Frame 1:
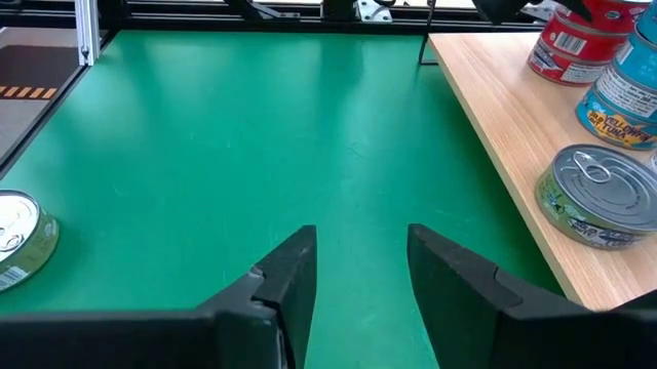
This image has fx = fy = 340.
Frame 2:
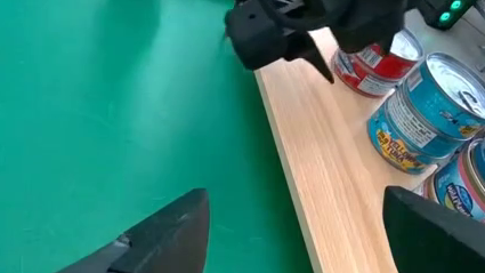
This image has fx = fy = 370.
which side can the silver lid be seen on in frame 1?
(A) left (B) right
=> (A) left
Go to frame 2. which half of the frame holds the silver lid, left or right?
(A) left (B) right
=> (B) right
